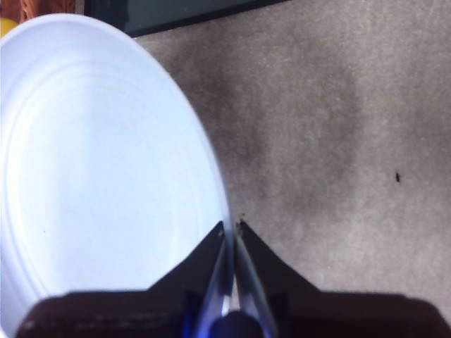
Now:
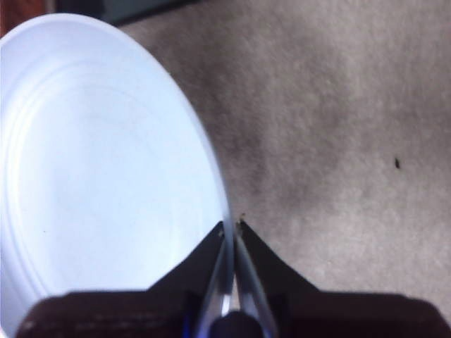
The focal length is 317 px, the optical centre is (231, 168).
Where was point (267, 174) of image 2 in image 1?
[275, 181]
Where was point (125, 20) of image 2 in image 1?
[151, 29]
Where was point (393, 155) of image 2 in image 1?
[394, 170]
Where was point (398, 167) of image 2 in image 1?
[398, 180]
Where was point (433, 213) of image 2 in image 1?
[428, 225]
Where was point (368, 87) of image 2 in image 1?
[374, 106]
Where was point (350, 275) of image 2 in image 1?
[348, 280]
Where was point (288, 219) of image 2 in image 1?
[293, 224]
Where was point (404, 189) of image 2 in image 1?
[402, 201]
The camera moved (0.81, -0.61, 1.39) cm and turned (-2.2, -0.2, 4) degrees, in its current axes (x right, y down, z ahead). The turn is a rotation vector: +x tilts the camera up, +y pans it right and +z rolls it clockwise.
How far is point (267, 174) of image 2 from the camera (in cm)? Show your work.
In image 1: (275, 181)
Lens distortion: small
Without the rotation = (275, 181) rotated by (2.2, 0.2, -4) degrees = (276, 166)
Disparity in x = 276 − 267 = 9 px, too small to triangulate
Depth ≈ 20.5 cm
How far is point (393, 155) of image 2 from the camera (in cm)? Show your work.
In image 1: (394, 170)
Lens distortion: small
Without the rotation = (394, 170) rotated by (2.2, 0.2, -4) degrees = (395, 146)
Disparity in y = 146 − 155 = -9 px, too small to triangulate
Depth ≈ 16.9 cm
